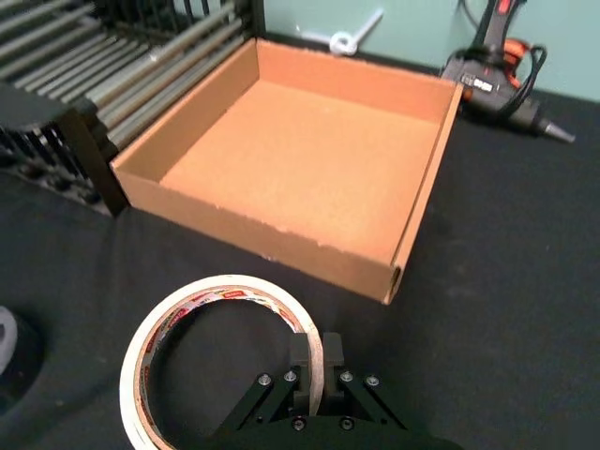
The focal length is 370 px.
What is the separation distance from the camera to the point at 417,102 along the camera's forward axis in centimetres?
32.5

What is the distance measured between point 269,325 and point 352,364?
5.1 centimetres

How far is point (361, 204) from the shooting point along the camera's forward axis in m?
0.269

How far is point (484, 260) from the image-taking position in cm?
23.8

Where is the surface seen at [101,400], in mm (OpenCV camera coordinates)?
(-103, 88, 188)

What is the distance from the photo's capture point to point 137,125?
0.258 m

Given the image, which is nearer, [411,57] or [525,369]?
[525,369]

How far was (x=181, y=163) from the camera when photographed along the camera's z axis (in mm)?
300

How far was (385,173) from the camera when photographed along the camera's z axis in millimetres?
289

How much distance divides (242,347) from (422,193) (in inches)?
5.53

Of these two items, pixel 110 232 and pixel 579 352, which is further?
pixel 110 232

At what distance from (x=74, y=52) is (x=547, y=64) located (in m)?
0.489

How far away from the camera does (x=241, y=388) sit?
0.627 feet

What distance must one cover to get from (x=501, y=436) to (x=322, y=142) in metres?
0.237

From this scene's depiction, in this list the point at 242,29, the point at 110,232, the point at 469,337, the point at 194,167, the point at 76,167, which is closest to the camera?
the point at 469,337

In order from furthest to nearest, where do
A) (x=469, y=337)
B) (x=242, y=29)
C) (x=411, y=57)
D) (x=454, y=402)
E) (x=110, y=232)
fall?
(x=411, y=57) → (x=242, y=29) → (x=110, y=232) → (x=469, y=337) → (x=454, y=402)

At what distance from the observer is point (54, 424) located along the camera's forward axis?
18.1 cm

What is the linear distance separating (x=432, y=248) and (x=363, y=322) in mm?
73

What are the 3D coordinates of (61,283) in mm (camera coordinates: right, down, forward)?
(-153, 34, 232)

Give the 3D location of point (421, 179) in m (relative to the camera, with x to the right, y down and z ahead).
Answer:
(0.092, -0.040, 0.285)

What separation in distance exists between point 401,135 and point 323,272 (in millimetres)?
161

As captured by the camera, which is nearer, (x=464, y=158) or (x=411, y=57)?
(x=464, y=158)

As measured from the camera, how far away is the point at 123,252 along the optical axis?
24.6cm
